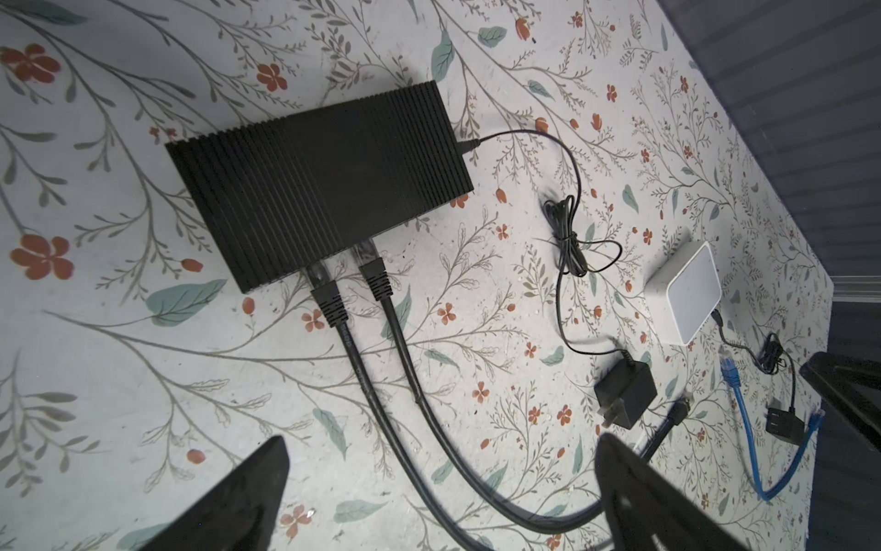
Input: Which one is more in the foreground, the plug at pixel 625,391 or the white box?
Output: The plug.
